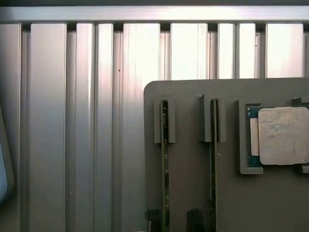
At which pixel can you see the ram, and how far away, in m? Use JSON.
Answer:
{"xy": [164, 167], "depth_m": 0.177}

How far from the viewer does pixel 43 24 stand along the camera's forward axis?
8.58 inches

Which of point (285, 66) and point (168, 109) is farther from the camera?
point (285, 66)

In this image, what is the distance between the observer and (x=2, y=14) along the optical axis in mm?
220

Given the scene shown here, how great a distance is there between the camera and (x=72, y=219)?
0.207 metres

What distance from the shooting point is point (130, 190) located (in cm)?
20.5

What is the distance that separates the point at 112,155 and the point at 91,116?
0.120 feet

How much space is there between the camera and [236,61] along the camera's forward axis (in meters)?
0.213

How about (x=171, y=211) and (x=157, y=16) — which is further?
(x=157, y=16)

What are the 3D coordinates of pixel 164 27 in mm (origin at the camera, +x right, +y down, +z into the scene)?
(9, -76, 221)

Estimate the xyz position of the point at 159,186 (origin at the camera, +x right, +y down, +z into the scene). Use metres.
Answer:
(0.004, 0.057, 0.200)

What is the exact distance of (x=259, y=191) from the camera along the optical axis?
19.5 centimetres

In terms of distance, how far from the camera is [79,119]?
0.696 ft

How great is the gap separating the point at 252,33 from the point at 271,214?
0.493ft

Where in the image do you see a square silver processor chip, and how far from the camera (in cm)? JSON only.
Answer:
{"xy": [283, 136], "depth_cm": 18.4}

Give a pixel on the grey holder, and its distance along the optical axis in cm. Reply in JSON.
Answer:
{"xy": [271, 218], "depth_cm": 19.3}

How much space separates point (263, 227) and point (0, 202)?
20.4 cm

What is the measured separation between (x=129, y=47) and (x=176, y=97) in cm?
6.0

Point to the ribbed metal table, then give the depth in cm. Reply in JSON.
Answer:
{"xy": [81, 136], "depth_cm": 21.1}

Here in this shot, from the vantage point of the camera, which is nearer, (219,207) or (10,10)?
(219,207)

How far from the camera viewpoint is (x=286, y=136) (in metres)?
0.184
